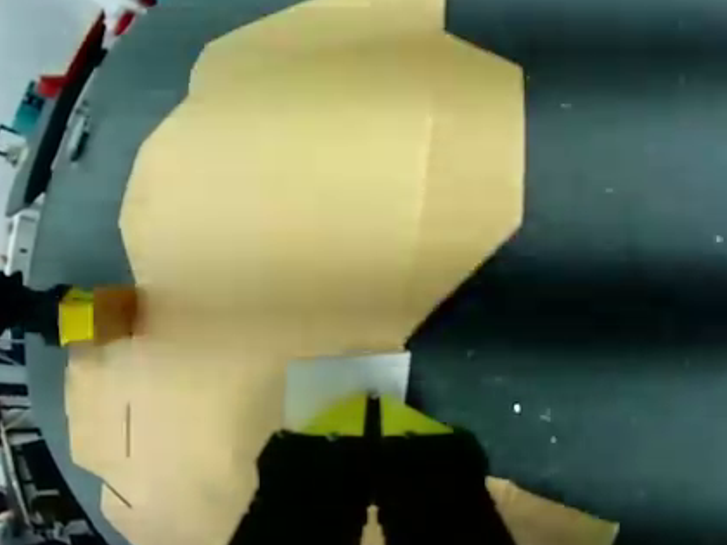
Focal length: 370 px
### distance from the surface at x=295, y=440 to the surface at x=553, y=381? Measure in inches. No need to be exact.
3 inches or so.

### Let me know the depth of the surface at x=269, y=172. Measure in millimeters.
163 millimeters.

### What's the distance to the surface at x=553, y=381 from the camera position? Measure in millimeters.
It's 97 millimeters away.

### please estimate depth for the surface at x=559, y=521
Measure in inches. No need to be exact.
It's about 3 inches away.

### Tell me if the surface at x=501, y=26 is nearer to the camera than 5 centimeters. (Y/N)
N

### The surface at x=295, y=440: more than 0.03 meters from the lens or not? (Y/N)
Y

